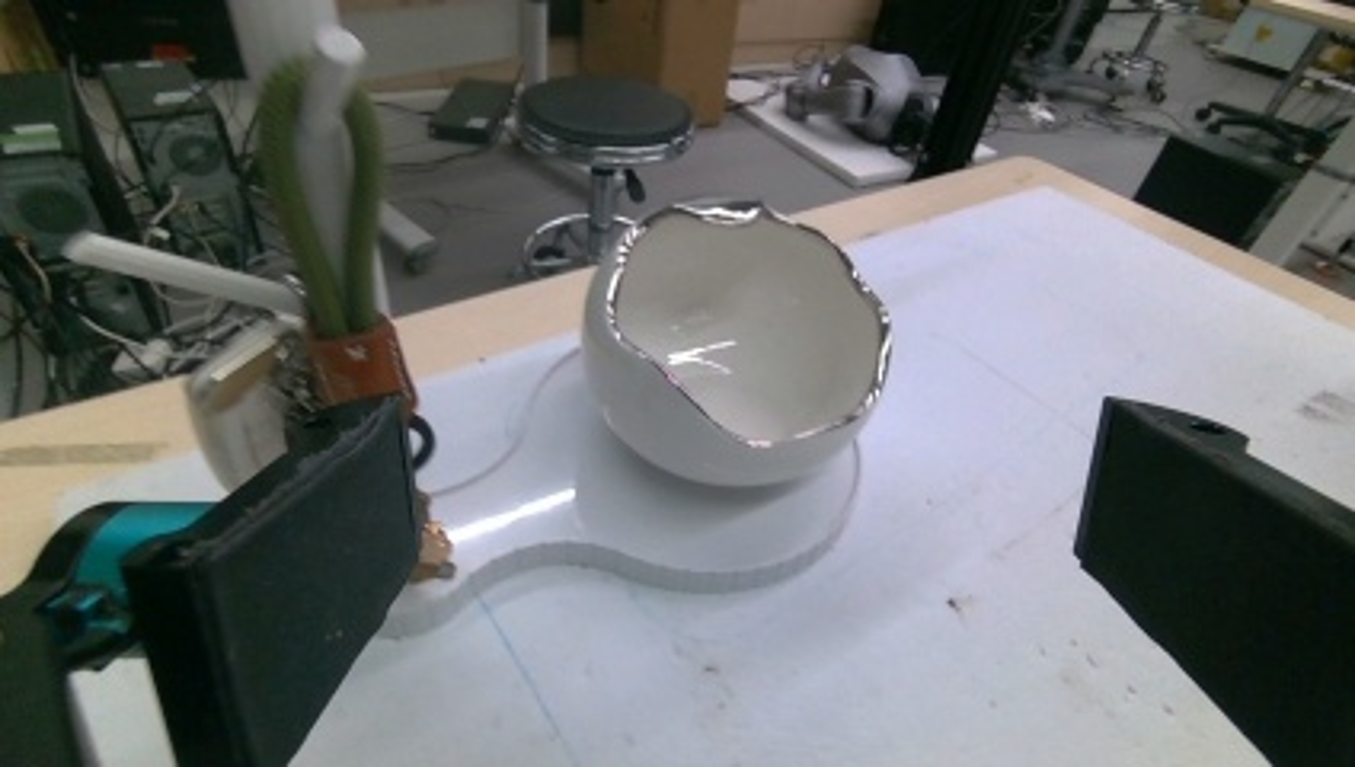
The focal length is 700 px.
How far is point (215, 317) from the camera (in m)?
1.336
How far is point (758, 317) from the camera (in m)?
0.349
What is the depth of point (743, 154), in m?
2.288
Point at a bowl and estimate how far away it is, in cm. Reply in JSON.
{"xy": [736, 317], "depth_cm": 35.3}
